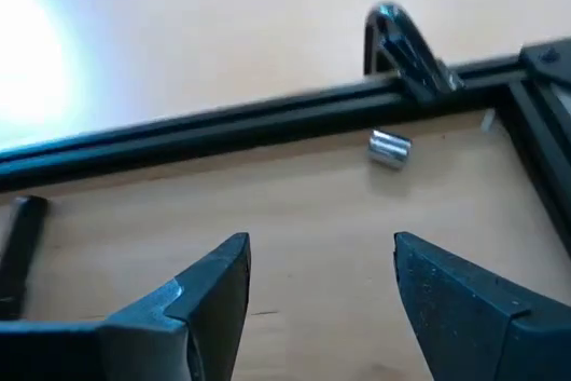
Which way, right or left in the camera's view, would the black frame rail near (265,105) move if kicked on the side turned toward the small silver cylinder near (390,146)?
left
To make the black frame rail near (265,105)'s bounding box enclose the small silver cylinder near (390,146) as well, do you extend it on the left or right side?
right
